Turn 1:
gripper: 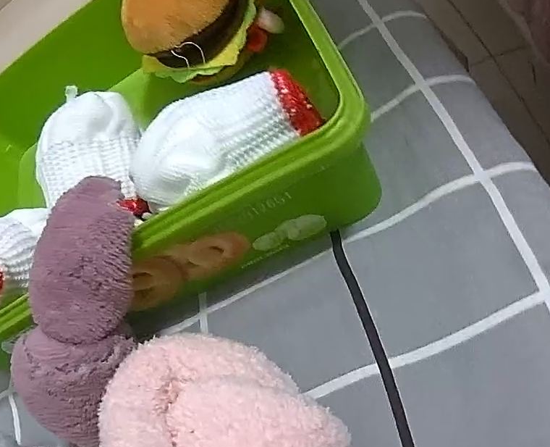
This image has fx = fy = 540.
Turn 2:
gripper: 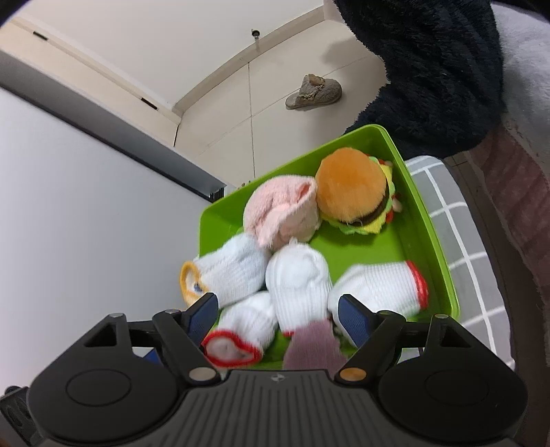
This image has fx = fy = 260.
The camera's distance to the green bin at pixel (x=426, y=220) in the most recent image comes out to 6.8 inches.
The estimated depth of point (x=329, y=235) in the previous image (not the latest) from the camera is 9.0 inches.
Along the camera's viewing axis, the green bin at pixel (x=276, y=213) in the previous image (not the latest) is 8.2 inches out.
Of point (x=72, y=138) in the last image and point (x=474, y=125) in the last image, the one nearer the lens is point (x=474, y=125) in the last image.
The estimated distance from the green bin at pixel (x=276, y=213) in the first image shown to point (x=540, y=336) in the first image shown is 4.3 inches.
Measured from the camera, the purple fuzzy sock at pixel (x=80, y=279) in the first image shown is 7.3 inches away.
